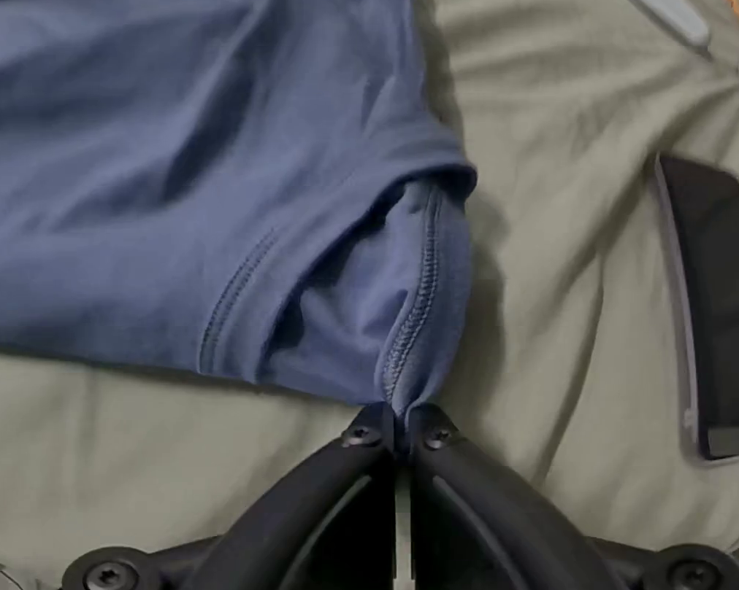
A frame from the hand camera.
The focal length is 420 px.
* **sensor-to-spot at x=651, y=110 distance (meters):** 0.20
* **farthest of the spot at x=166, y=229 and the spot at x=737, y=7:** spot at x=737, y=7
* **the spot at x=660, y=49 observed depth (meters):** 0.22
